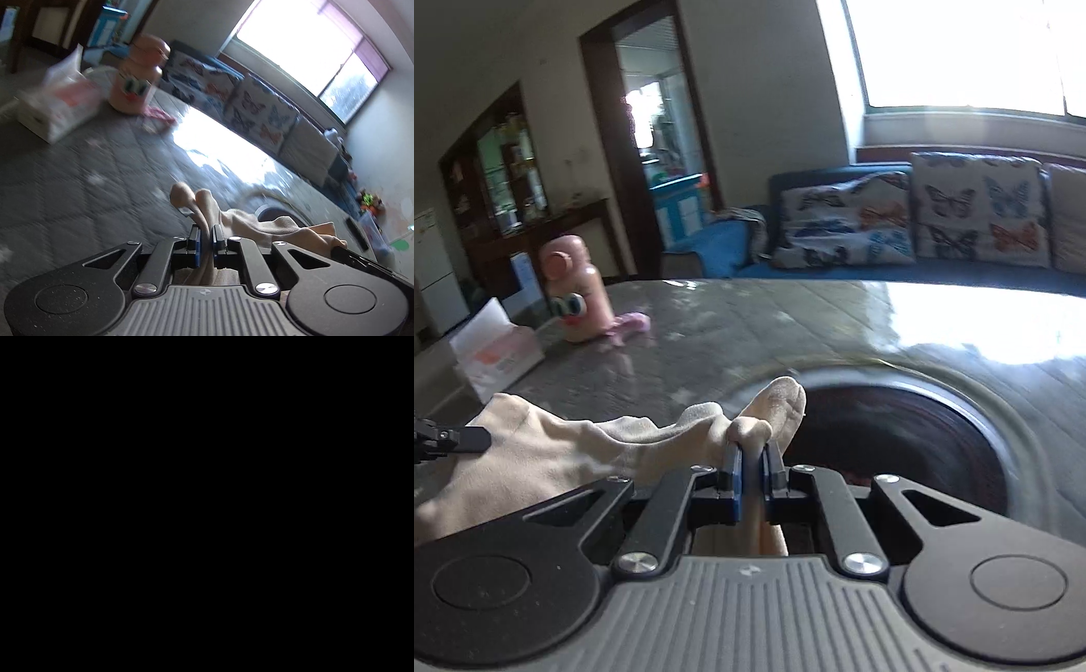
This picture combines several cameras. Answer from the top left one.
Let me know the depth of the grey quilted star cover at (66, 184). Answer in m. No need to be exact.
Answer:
Approximately 0.20 m.
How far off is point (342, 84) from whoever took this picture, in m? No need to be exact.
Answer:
2.34 m.
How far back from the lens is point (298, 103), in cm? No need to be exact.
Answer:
Point (298, 103) sits about 246 cm away.
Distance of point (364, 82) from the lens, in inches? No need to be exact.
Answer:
That's 88 in.
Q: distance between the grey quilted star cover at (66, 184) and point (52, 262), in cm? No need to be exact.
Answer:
My estimate is 10 cm.
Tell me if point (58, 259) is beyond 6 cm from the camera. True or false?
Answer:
True
